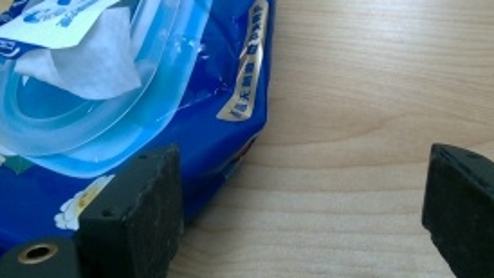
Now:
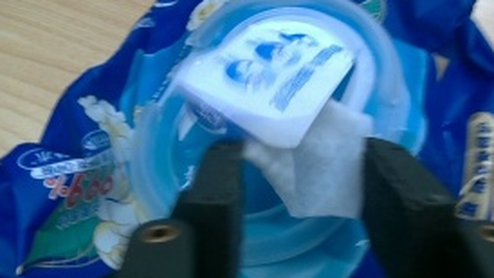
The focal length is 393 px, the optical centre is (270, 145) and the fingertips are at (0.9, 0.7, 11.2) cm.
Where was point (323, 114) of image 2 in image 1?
[98, 20]
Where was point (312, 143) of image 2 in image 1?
[88, 41]
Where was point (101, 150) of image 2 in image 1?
out of view
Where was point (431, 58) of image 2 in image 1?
out of view
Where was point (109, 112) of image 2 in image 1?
out of view
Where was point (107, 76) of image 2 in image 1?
out of view
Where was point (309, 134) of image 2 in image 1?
[86, 36]
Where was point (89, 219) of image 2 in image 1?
out of view
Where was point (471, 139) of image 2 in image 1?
[250, 20]
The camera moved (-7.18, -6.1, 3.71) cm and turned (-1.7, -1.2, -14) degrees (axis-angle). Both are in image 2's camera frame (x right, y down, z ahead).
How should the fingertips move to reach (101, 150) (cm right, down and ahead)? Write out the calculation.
In image 1: out of view, so can't triangulate
Estimated depth ≈ 13.2 cm
Right of the camera = (x - centre x) · depth / focal length = (101 - 270) · 13.2 / 393 = -5.7 cm
Down from the camera = (y - centre y) · depth / focal length = (150 - 145) · 13.2 / 393 = 0.2 cm
From the fingertips = (right, down, depth) - fingertips = (-5.7, 0.2, 13.2) - (0.9, 0.7, 11.2) = (-6.6, -0.5, 2.0) cm
Between the fingers? no
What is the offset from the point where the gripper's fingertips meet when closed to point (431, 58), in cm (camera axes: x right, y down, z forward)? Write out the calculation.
In image 1: out of view, so can't triangulate
Estimated depth ≈ 17.3 cm
Right of the camera = (x - centre x) · depth / focal length = (431 - 270) · 17.3 / 393 = 7.1 cm
Down from the camera = (y - centre y) · depth / focal length = (58 - 145) · 17.3 / 393 = -3.8 cm
From the fingertips = (right, down, depth) - fingertips = (7.1, -3.8, 17.3) - (0.9, 0.7, 11.2) = (6.2, -4.5, 6.1) cm
Between the fingers? no
